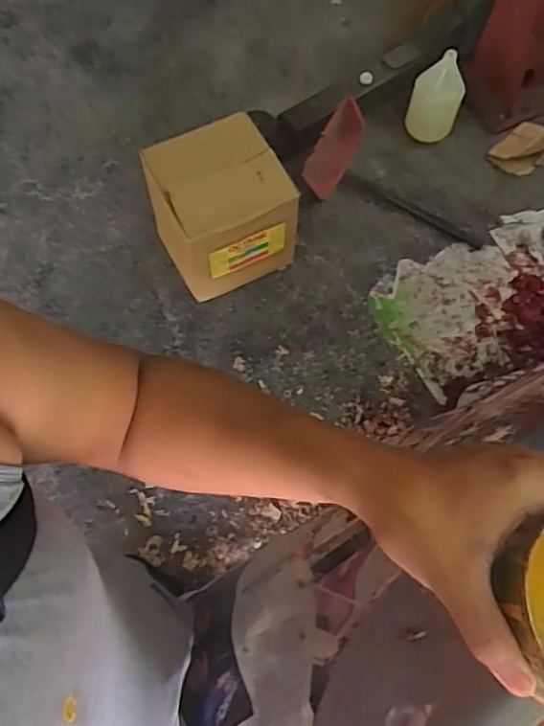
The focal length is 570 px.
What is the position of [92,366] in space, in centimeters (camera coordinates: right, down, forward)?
(-12.7, 0.2, 40.3)

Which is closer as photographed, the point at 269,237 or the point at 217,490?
the point at 217,490

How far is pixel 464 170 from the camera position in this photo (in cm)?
183.5

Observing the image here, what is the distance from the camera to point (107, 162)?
185.5 cm

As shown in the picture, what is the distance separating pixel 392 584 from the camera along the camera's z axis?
1.458 ft

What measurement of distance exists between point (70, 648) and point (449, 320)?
1.50m

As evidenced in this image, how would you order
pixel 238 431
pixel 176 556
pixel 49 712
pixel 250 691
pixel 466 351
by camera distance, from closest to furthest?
pixel 49 712 → pixel 238 431 → pixel 250 691 → pixel 176 556 → pixel 466 351

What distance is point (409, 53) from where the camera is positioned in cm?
177.5

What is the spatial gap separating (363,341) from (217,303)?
44.0 centimetres

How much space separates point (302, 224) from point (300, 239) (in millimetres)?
53

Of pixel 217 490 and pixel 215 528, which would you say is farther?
pixel 215 528

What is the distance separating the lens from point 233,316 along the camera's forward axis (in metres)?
1.67

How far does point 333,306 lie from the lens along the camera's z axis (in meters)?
1.67

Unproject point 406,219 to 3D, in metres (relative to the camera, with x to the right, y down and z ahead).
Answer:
(0.418, -0.445, 1.765)

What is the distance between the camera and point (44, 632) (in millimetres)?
295

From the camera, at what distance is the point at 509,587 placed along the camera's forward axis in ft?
0.94

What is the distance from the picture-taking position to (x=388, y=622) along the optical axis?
1.379 ft

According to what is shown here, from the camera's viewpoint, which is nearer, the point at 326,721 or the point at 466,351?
the point at 326,721

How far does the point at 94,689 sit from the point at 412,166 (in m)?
1.78

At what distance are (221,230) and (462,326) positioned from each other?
0.75m

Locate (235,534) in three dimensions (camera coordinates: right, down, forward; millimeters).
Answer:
(-92, 431, 1423)

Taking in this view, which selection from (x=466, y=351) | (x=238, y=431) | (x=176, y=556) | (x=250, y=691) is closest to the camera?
(x=238, y=431)

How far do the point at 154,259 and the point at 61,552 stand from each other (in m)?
1.47
